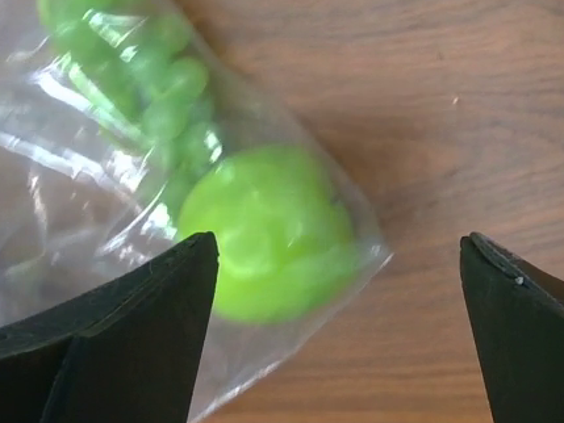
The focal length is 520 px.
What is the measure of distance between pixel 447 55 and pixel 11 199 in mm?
253

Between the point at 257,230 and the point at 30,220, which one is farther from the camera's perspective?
the point at 30,220

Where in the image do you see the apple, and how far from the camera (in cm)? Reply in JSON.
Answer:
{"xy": [264, 231], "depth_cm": 21.2}

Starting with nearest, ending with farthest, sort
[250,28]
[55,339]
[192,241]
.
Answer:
[55,339] → [192,241] → [250,28]

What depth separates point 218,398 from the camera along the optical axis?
1.047 ft

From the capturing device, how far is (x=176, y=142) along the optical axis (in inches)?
9.55

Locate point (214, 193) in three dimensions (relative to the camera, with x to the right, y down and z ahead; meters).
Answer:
(-0.027, -0.008, 0.219)

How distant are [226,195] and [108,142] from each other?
10.3 cm

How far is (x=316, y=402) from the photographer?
12.14 inches

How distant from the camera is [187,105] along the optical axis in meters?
0.239

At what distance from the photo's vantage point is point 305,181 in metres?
0.218

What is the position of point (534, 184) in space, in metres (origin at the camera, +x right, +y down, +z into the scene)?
(0.129, -0.014, 0.251)

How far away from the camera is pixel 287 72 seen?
26.0 centimetres

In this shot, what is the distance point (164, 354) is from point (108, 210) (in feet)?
0.668

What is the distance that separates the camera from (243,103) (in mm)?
269

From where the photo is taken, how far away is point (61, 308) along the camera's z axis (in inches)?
3.82

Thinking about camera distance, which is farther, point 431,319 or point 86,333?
point 431,319

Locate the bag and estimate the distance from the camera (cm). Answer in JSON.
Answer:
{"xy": [15, 146], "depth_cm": 30.1}

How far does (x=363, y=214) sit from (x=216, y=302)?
9.2 cm
